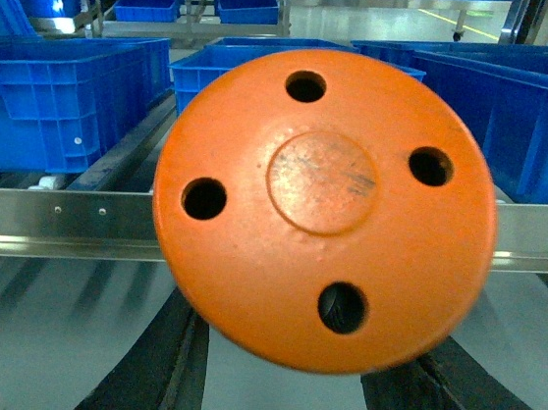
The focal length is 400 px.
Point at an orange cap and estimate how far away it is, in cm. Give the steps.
Pixel: (322, 209)
Endpoints: (325, 50), (325, 372)
Size in the image = 372 - 50 = 322 px
Physical size ≈ 6.3 cm
Distance = focal length * physical size / size in the image = 400 * 6.3 / 322 = 7.8 cm
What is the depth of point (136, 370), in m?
0.067
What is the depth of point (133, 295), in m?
0.867
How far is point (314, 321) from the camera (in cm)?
7.0
